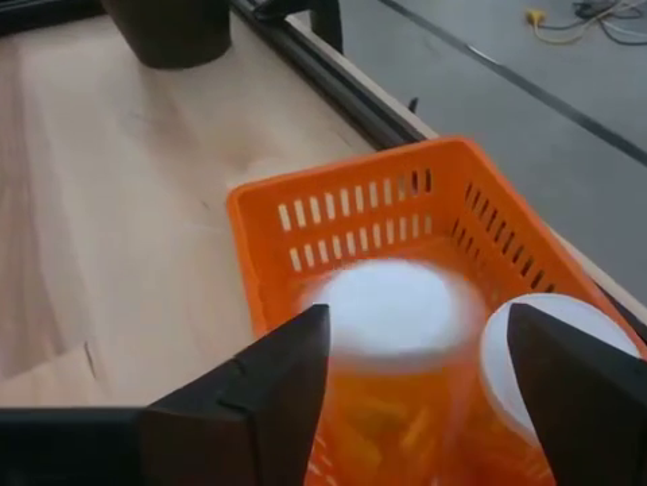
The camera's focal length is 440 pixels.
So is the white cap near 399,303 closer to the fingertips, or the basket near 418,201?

The white cap

